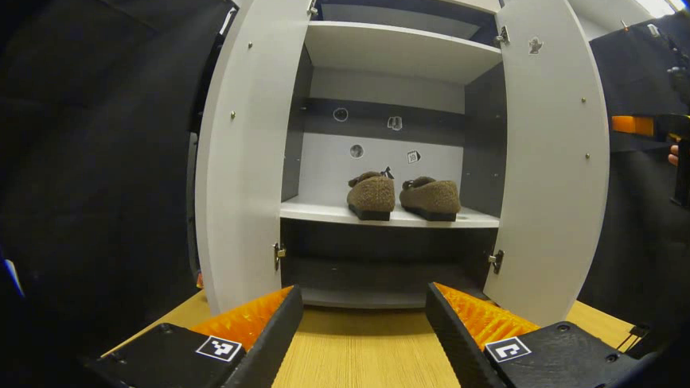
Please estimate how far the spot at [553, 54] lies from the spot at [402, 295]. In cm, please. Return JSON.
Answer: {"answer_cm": 65.3}
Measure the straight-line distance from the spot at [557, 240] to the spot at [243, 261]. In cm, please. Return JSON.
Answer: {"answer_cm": 48.0}
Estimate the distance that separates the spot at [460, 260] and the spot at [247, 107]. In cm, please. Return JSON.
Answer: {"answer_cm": 68.7}
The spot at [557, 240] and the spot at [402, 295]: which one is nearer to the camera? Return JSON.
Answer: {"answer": "spot at [557, 240]"}
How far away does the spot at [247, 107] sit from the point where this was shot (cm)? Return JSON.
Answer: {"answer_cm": 29.1}
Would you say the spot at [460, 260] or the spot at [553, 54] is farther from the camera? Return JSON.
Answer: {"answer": "spot at [460, 260]"}
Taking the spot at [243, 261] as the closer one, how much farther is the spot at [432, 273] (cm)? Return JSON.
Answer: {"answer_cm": 32.1}
